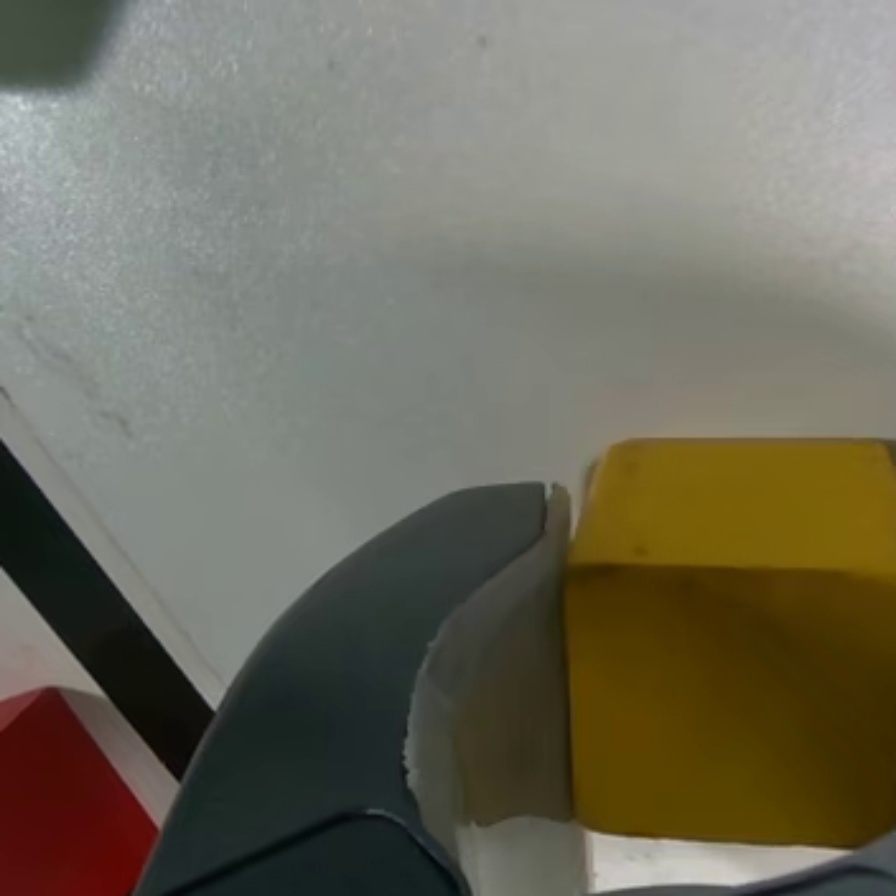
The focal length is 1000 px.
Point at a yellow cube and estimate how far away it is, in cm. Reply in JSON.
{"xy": [749, 574], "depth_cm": 10.6}
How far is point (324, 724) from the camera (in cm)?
8.2
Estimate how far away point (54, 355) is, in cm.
15.4
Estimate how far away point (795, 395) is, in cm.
14.0
